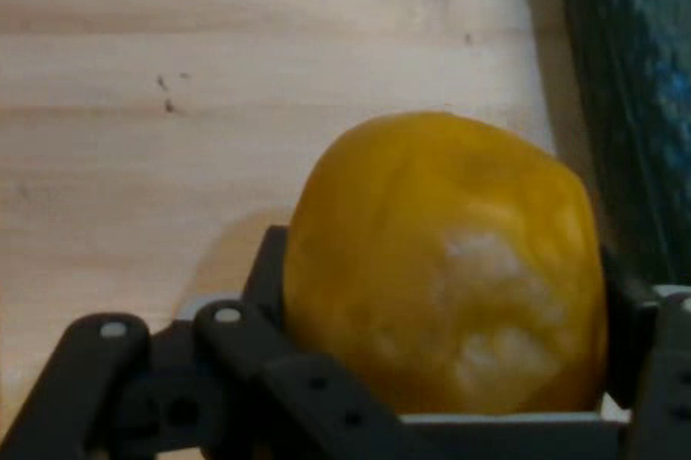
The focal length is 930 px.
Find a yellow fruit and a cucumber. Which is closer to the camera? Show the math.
Yellow fruit: at (443, 260), depth ≈ 13.5 cm
Cucumber: at (657, 101), depth ≈ 26.4 cm
Comparison: 13.5 < 26.4
Closer: yellow fruit
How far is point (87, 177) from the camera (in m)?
0.279
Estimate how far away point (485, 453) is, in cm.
10.6
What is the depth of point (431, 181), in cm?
14.3
